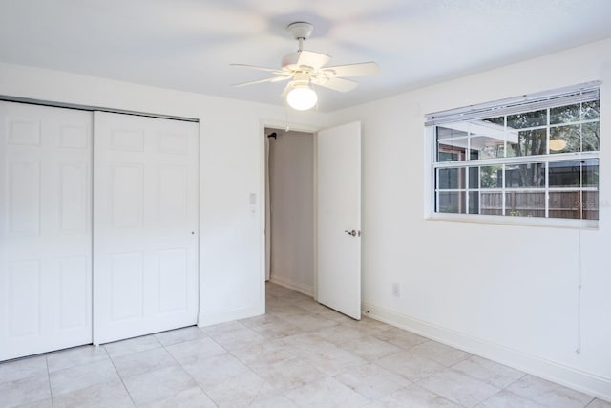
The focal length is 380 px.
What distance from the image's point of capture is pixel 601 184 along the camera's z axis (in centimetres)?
244

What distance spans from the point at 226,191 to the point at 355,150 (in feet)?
4.64

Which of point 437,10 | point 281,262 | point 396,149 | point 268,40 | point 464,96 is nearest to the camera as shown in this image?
point 437,10

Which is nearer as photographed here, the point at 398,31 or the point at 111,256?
the point at 398,31

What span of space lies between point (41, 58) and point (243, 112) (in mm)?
1787

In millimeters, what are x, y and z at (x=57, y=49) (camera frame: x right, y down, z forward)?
(-1709, -1067, 2596)

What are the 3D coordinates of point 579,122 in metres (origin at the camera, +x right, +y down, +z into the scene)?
(1.90, -0.56, 2.61)

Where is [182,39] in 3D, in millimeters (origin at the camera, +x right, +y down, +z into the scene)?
(-793, -1061, 2432)

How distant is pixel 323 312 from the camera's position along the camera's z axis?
423cm

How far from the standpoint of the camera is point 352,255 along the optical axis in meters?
4.02

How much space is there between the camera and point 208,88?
3.55 meters

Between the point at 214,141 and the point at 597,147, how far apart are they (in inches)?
125

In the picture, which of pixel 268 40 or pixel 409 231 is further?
pixel 409 231

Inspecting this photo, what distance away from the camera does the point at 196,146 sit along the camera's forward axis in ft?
12.4

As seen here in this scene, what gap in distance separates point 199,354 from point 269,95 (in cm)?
248

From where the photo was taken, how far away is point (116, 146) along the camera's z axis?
338 cm

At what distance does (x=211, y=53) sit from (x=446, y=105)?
203 centimetres

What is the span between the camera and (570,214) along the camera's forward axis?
8.75ft

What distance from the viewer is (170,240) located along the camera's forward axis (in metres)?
3.66

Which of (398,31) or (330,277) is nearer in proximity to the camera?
(398,31)

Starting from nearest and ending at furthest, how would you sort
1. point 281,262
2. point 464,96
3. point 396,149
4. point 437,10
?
point 437,10
point 464,96
point 396,149
point 281,262

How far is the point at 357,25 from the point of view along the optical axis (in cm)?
222

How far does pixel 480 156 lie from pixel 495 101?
1.51 ft
